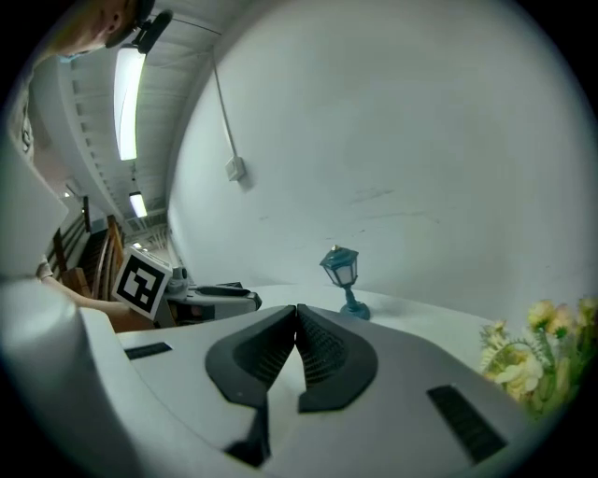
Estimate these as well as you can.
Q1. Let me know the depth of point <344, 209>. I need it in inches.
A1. Around 15.4 inches.

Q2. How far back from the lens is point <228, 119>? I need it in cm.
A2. Looks like 55.0 centimeters.

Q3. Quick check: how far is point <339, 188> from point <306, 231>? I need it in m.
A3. 0.190 meters

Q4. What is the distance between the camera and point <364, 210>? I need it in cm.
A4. It's roughly 35.9 centimeters from the lens.

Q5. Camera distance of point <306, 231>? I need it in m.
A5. Roughly 0.494 meters.

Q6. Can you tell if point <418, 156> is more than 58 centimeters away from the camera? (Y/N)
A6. N.

